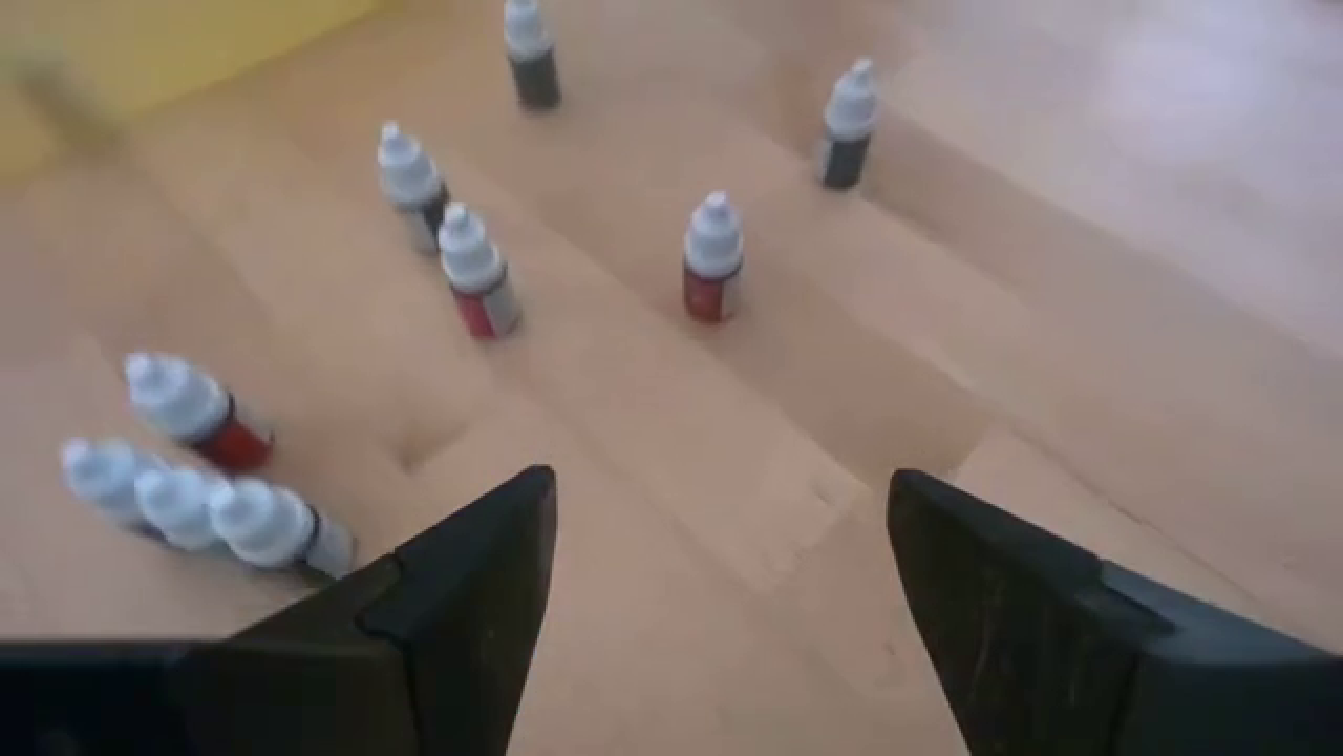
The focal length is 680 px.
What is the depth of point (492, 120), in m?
0.29
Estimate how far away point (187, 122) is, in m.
0.30
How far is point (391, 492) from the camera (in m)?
0.20
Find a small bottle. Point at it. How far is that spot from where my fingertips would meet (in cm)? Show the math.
Where the fingertips would meet: pixel (735, 490), depth: about 10.9 cm
Small bottle: pixel (183, 402), depth: about 17.3 cm
Ahead = object depth - fingertip depth = 17.3 - 10.9 = 6.4 cm
Right of the fingertips: about -13.5 cm
Down from the fingertips: about -1.1 cm
Straight-line distance = sqrt(ahead^2 + right^2 + down^2) = sqrt(6.4^2 + (-13.5)^2 + (-1.1)^2) = 15.0 cm
